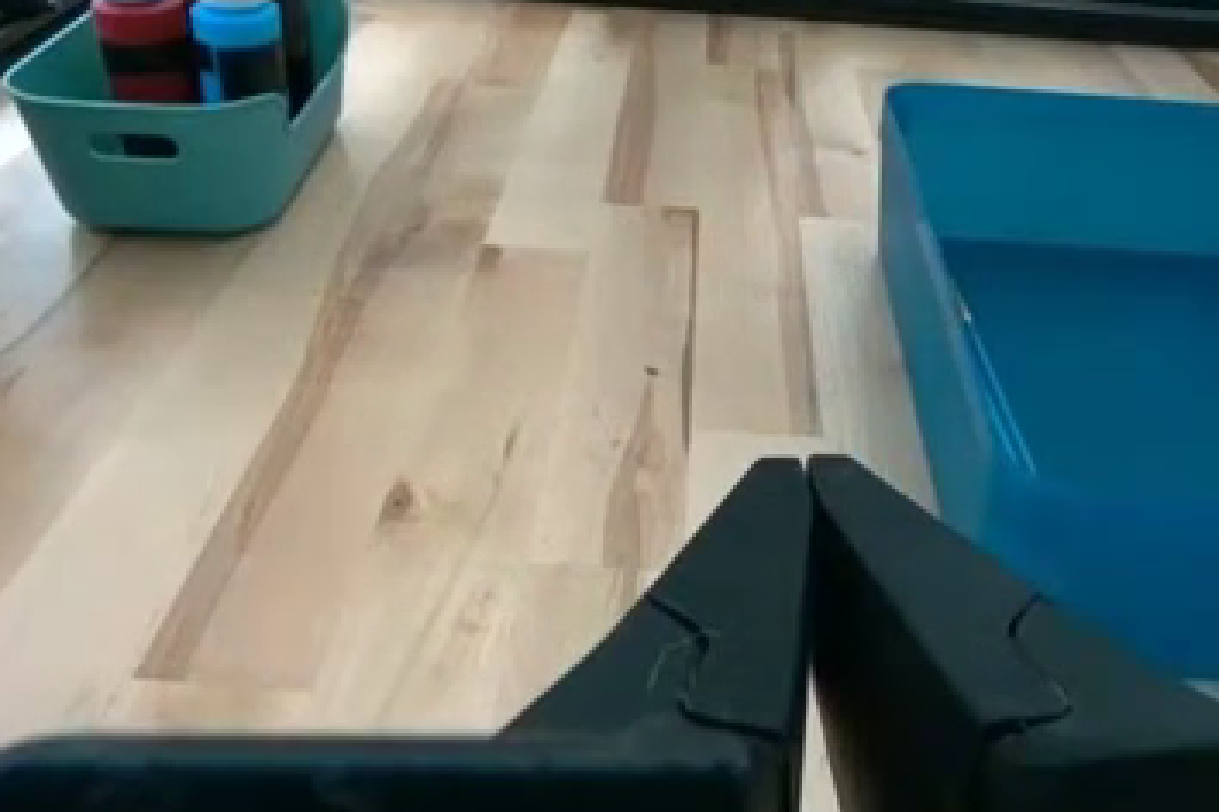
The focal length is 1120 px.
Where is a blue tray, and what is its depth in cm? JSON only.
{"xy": [1120, 235], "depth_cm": 48.3}
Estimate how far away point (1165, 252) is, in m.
0.485
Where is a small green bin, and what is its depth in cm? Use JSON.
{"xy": [163, 170], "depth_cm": 42.0}
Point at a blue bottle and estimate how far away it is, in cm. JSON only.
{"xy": [232, 18], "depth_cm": 43.9}
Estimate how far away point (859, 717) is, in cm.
8.4
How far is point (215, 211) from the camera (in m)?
0.436
